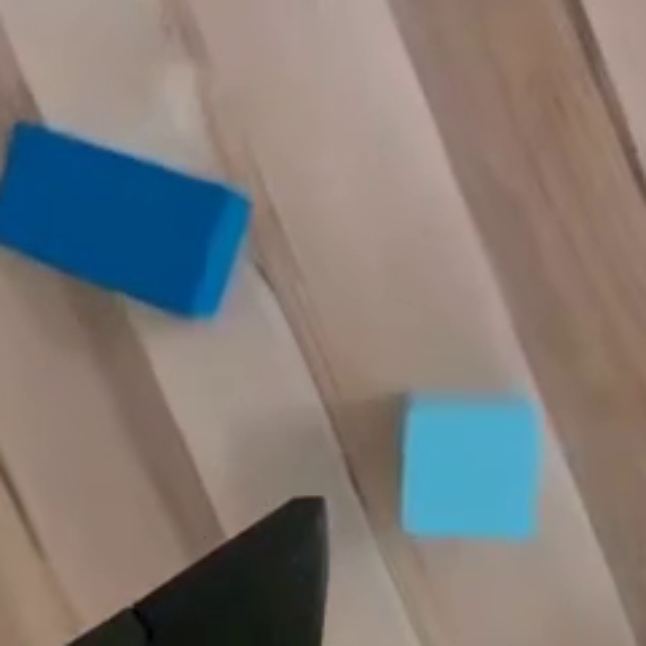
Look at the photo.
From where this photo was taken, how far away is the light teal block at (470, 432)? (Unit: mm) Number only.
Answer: 191
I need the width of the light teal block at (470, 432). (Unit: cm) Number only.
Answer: 3.0
